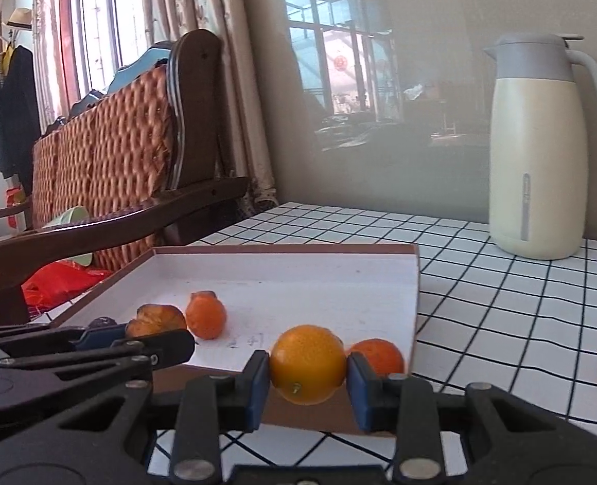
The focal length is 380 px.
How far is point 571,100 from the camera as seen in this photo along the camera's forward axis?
0.334m

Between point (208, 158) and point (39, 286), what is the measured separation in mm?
501

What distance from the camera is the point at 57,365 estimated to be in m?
0.121

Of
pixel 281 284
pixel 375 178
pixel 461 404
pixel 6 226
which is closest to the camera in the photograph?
pixel 461 404

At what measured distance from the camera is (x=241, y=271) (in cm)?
45.1

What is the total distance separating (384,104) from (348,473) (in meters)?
0.649

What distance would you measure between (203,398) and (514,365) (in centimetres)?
25.8

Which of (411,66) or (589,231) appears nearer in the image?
(589,231)

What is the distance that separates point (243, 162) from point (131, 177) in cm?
26.5

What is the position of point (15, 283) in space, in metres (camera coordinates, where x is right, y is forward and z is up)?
(-0.417, 0.452, -0.052)

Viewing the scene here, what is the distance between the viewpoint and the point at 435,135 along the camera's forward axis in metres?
0.581

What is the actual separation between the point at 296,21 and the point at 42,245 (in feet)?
1.993

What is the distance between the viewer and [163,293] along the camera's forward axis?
17.83 inches

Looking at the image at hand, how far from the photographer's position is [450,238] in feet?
1.642

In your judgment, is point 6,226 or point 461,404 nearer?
point 461,404

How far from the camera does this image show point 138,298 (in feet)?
1.439

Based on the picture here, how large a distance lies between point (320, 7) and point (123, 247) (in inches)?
26.74

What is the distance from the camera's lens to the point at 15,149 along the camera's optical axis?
5.863ft

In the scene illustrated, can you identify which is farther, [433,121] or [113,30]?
[113,30]

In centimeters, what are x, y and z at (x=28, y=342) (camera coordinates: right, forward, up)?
(-13.8, 15.6, -4.8)

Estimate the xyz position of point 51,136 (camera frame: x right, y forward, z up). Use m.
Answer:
(-1.119, 1.436, 0.502)

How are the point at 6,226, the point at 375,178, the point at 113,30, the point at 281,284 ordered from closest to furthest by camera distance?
the point at 281,284 < the point at 375,178 < the point at 113,30 < the point at 6,226

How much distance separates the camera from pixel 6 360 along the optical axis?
11.5 centimetres
